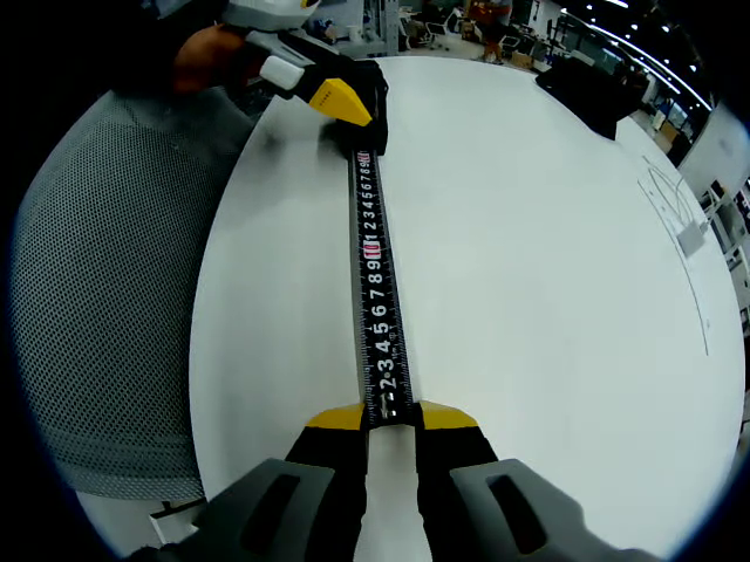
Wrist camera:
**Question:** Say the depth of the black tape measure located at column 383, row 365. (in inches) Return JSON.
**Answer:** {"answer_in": 4.8}

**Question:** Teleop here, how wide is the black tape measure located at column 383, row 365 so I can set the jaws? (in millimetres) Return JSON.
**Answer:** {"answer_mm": 23}

